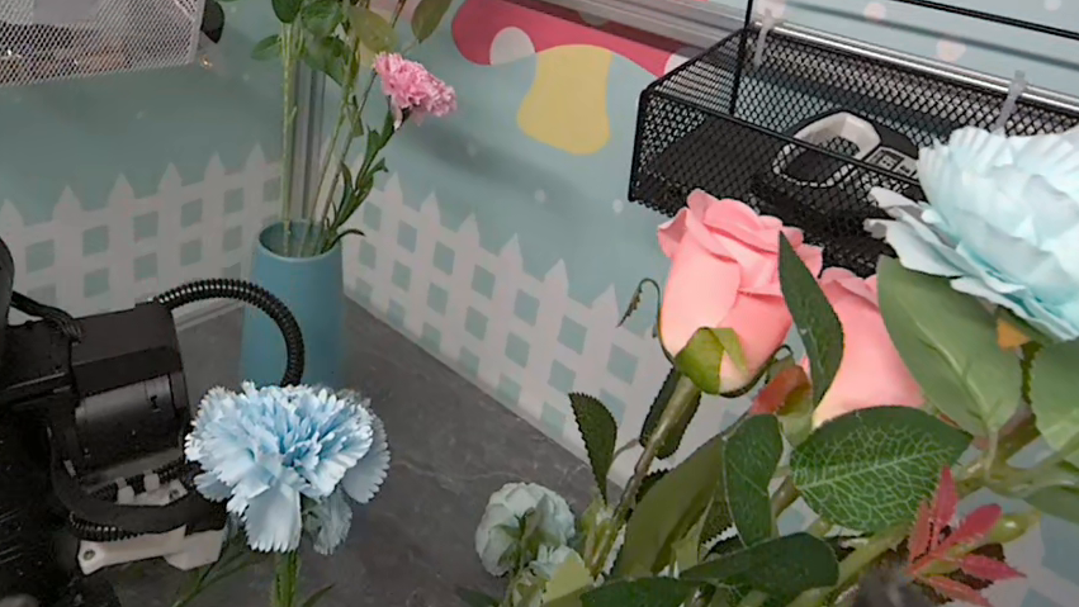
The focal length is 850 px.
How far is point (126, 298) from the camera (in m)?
0.990
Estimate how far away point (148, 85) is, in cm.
91.9
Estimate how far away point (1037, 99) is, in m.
0.556
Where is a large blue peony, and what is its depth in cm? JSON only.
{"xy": [1065, 236], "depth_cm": 17.6}
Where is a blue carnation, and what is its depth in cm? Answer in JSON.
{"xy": [280, 460], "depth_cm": 28.5}
